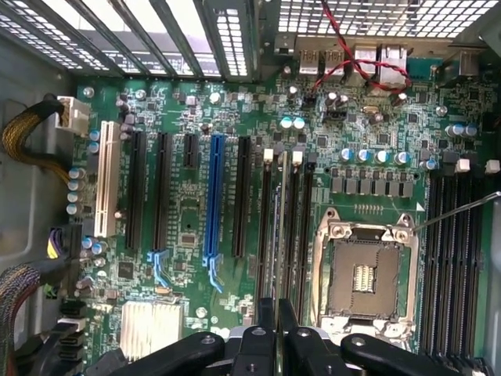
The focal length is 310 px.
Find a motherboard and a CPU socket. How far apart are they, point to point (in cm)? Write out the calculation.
Motherboard: pixel (189, 227), depth ~ 23.8 cm
CPU socket: pixel (364, 270), depth ~ 23.1 cm
Offset in the image plane ~ 13.7 cm
Depth offset = 23.8 - 23.1 = 0.7 cm
Total distance = sqrt(offset in the image plane**2 + depth offset**2) = sqrt(13.7**2 + 0.7**2) = 13.7 cm
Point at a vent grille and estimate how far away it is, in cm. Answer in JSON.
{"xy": [352, 16], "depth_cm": 17.6}
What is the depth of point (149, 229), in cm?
23.8
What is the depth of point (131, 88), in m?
0.241
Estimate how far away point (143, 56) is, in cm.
20.4
